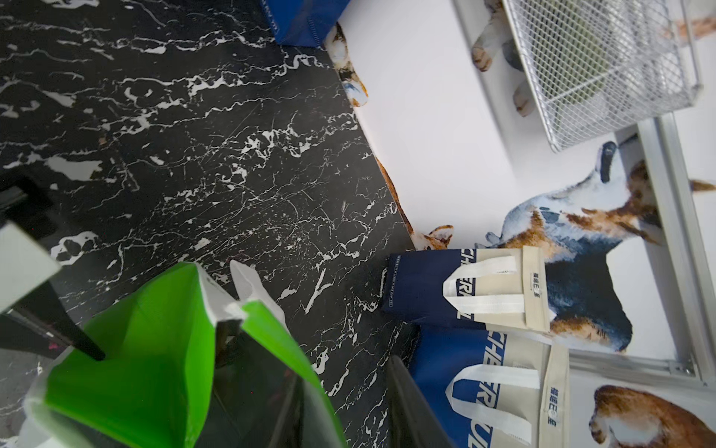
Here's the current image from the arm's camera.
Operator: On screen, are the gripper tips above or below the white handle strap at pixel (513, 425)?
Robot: In the camera image, the gripper tips are above the white handle strap at pixel (513, 425).
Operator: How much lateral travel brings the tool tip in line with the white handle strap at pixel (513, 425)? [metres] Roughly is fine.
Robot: Roughly 0.24 m right.
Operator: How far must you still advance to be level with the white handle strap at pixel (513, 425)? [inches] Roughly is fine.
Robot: Around 6 in to go.
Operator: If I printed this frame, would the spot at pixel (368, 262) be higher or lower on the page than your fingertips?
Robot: The spot at pixel (368, 262) is higher in the frame.
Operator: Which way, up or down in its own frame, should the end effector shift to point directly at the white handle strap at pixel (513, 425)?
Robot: The gripper should go down.
